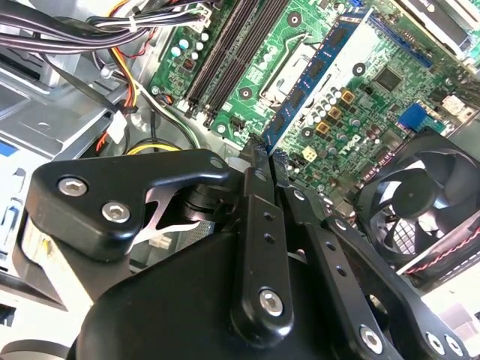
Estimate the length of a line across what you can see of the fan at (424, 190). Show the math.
Actual span ≈ 9.2 cm
Endpoints: (370, 236), (468, 155)
Span in the image = √((468 - 370)² + (236 - 155)²) = 127 px
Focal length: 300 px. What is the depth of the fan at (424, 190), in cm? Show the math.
Depth = focal length · actual span / span in the image = 300 · 9.2 / 127 = 21.7 cm
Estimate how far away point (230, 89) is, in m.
0.274
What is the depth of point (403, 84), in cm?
27.5
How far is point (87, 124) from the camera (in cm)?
19.0
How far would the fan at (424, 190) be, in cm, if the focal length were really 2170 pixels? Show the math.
Depth = focal length · actual span / span in the image = 2170 · 9.2 / 127 = 157.2 cm
